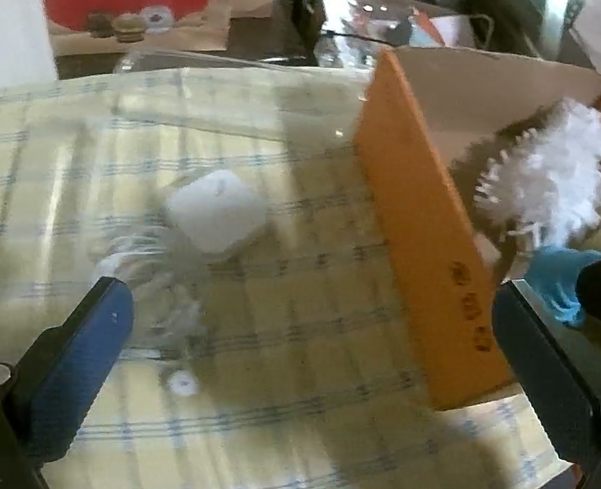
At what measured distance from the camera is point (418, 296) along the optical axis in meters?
0.270

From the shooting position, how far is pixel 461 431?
25.1 centimetres

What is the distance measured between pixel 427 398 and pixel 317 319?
0.088m

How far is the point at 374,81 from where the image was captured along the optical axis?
12.01 inches

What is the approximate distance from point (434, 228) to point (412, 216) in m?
0.029

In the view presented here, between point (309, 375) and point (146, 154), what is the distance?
20.0 centimetres

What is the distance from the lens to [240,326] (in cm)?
26.8

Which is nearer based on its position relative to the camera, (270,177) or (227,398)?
(227,398)

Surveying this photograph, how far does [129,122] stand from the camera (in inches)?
12.95

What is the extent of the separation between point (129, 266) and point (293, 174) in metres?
0.141

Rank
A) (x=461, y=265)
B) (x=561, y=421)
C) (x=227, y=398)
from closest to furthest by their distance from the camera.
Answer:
(x=561, y=421), (x=461, y=265), (x=227, y=398)

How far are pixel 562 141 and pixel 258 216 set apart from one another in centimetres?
25.2

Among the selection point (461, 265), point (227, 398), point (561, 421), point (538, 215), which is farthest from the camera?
point (538, 215)

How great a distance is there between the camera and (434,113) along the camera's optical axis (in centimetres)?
35.9

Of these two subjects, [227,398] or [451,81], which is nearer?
[227,398]

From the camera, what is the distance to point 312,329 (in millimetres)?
275

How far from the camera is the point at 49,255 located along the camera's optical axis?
0.265 meters

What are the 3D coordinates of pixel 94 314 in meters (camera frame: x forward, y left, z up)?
(0.094, 0.048, -0.018)

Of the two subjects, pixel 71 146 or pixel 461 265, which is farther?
pixel 71 146

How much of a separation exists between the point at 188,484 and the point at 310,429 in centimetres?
7.7

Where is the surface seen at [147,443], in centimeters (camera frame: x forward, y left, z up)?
(22.2, 8.5, -11.7)

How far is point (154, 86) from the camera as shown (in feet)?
1.152

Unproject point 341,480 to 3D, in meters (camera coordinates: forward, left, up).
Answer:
(0.229, -0.022, -0.139)
